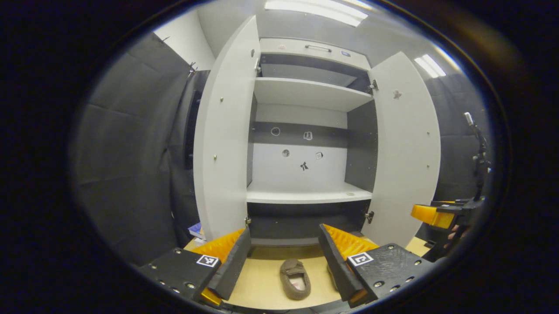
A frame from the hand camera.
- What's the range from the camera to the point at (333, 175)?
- Approx. 69.5 centimeters
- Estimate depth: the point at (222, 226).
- Approx. 20.8 centimeters
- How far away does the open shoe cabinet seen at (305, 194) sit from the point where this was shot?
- Approx. 46.6 centimeters
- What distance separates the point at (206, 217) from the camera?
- Approx. 15.8 centimeters
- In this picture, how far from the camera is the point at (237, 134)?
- Approx. 30.9 centimeters
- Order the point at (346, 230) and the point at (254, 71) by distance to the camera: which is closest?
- The point at (254, 71)
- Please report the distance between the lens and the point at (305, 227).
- Approx. 53.8 centimeters
